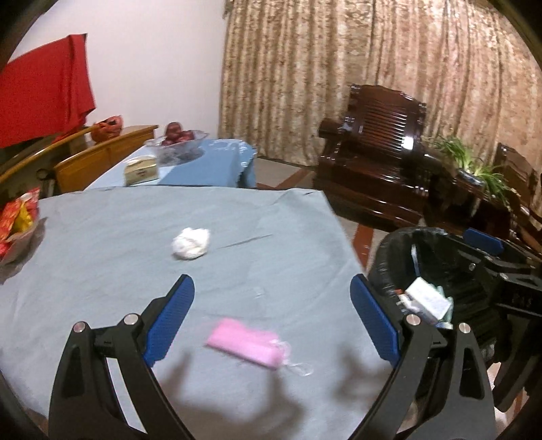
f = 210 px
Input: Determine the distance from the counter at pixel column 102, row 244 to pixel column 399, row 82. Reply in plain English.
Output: The real-world distance between the counter at pixel column 102, row 244 and pixel column 399, row 82 is approximately 7.2 ft.
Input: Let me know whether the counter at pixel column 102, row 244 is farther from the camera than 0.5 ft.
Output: yes
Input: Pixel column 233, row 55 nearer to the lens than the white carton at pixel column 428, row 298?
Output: no
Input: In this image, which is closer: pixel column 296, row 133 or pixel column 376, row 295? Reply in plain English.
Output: Between pixel column 296, row 133 and pixel column 376, row 295, the one more in the foreground is pixel column 376, row 295.
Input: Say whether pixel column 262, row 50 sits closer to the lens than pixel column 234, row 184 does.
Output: no
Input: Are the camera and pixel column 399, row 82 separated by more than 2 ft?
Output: yes
